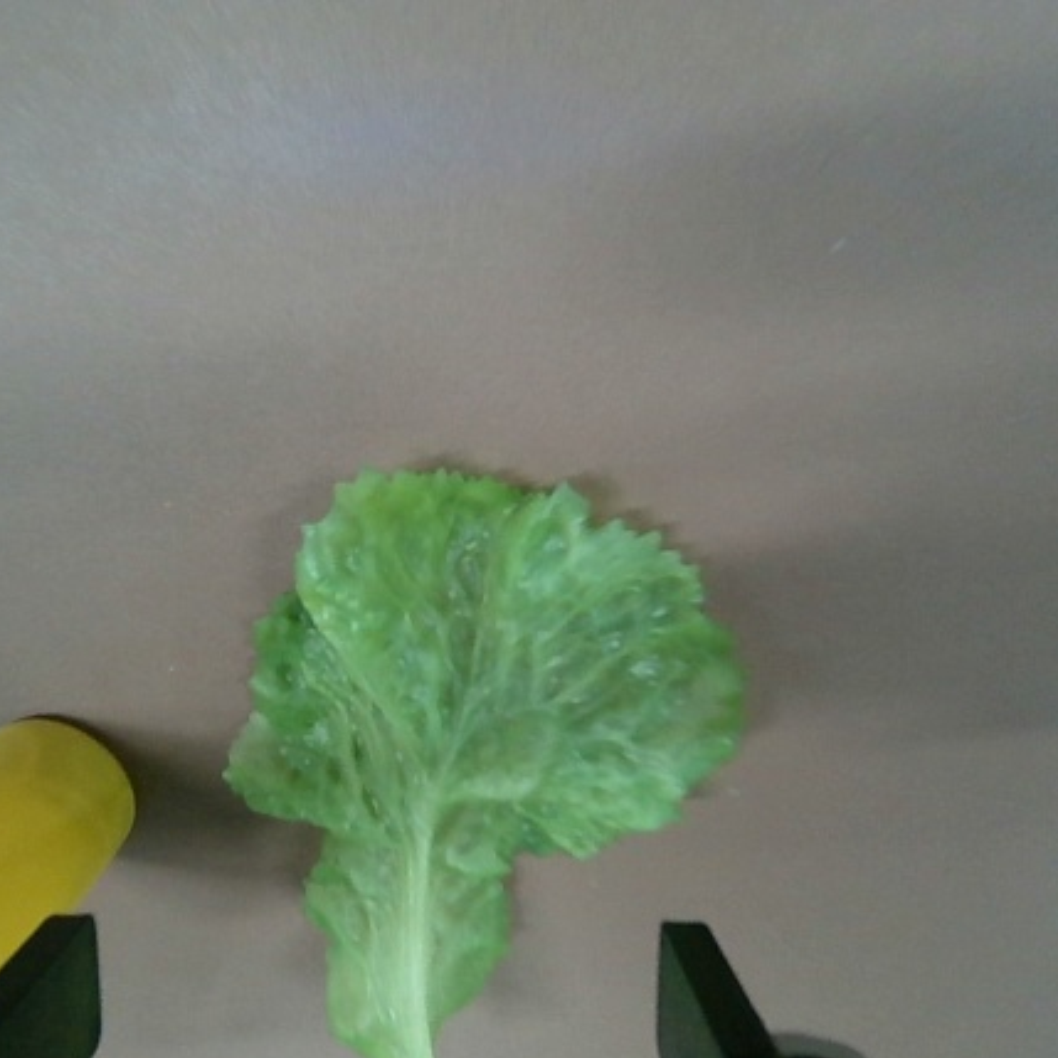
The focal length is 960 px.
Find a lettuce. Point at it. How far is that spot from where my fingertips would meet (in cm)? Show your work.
Where the fingertips would meet: at (387, 943), depth ≈ 16.4 cm
Lettuce: at (496, 676), depth ≈ 21.9 cm
Forward = object depth - fingertip depth = 21.9 - 16.4 = 5.5 cm
Right of the fingertips ≈ 2.1 cm
Down from the fingertips ≈ -4.1 cm
Total distance = √(forward² + right² + down²) = √(5.5² + 2.1² + (-4.1)²) = 7.2 cm
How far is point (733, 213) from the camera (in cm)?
18.5
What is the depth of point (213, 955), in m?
0.294
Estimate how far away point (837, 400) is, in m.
0.197
